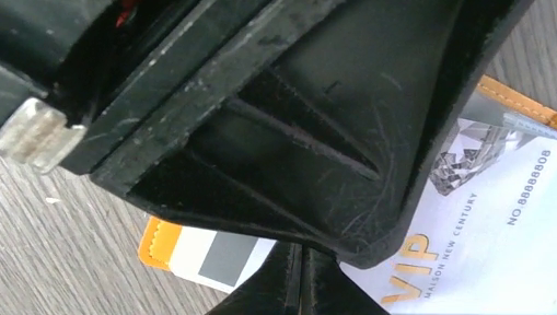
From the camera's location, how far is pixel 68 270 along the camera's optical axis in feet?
0.58

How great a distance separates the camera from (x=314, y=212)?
0.10 meters

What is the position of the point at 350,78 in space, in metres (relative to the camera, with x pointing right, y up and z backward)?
(0.012, 0.013, -0.079)

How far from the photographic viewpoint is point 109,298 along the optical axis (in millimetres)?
179

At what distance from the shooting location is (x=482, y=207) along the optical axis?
137 millimetres

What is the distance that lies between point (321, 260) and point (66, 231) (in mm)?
104

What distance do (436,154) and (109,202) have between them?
11.7 cm

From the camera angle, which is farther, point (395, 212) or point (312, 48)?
point (395, 212)

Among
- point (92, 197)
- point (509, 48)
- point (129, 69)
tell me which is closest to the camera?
point (129, 69)

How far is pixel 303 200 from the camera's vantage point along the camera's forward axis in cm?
9.8

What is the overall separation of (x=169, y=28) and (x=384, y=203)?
6.4 centimetres

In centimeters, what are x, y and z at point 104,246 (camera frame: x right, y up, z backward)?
(-6.2, -3.2, -17.2)

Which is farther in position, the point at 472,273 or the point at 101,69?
the point at 472,273

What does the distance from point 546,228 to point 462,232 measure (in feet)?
0.09

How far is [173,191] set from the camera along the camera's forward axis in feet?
0.25

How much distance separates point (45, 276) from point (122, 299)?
1.15 inches

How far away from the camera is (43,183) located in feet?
0.54

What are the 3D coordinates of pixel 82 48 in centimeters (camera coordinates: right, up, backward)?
(-2.2, 1.2, -5.6)

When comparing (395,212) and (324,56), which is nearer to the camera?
(324,56)

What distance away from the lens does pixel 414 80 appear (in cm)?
8.2

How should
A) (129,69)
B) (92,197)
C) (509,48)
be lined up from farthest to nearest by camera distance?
(92,197), (509,48), (129,69)

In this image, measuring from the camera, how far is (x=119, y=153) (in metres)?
0.06
